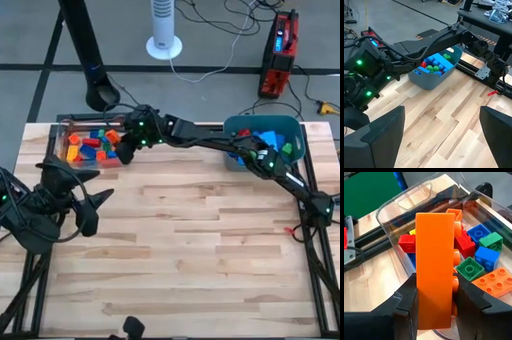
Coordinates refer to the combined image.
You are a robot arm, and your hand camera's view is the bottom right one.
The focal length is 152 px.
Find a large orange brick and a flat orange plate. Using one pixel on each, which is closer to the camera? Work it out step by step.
Large orange brick: at (434, 267), depth ≈ 7.7 cm
Flat orange plate: at (497, 280), depth ≈ 21.8 cm
Depths: 7.7 < 21.8
Closer to the camera: large orange brick
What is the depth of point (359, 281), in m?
0.334
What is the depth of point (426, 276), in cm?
7.8
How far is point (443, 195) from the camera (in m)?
0.379
